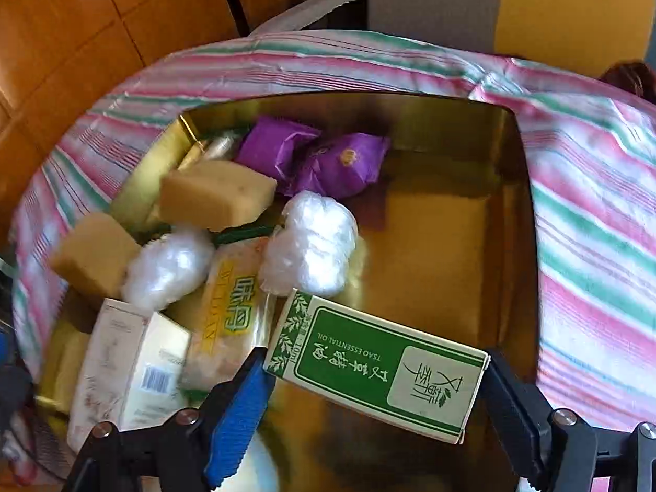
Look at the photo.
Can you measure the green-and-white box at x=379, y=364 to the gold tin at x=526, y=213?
Just about 0.107 metres.
